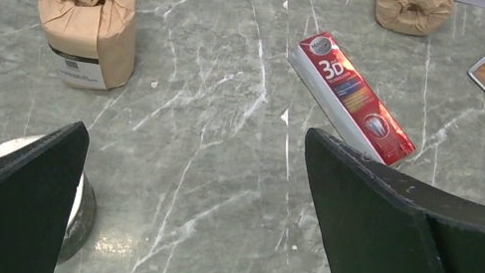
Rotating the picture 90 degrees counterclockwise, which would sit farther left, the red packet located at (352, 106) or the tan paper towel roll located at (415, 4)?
The tan paper towel roll.
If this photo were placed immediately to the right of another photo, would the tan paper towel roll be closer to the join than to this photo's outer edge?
No.
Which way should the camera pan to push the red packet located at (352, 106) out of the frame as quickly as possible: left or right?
Left.
